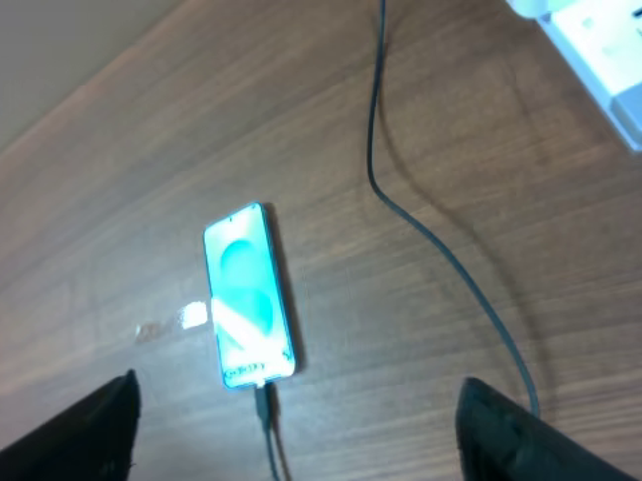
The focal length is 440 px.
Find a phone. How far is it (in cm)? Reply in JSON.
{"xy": [246, 302], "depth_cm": 35.3}
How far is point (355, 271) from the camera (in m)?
0.317
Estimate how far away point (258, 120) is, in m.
0.404
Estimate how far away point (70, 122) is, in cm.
58.3
